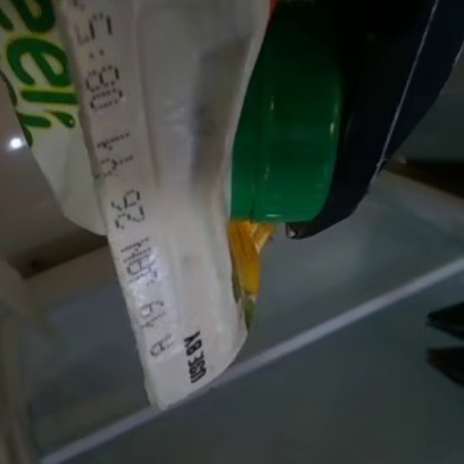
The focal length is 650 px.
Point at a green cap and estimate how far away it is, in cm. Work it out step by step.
Location: (288, 127)
Edge pixels: (275, 222), (304, 1)
Size in pixels = sqrt((304 - 275)^2 + (222 - 1)^2) = 223 px
Physical size: about 2.6 cm
Depth = focal length * physical size / size in pixels = 650 * 2.6 / 223 = 7.6 cm
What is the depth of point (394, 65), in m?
0.071
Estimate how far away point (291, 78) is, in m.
0.074
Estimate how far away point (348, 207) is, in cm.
8.7
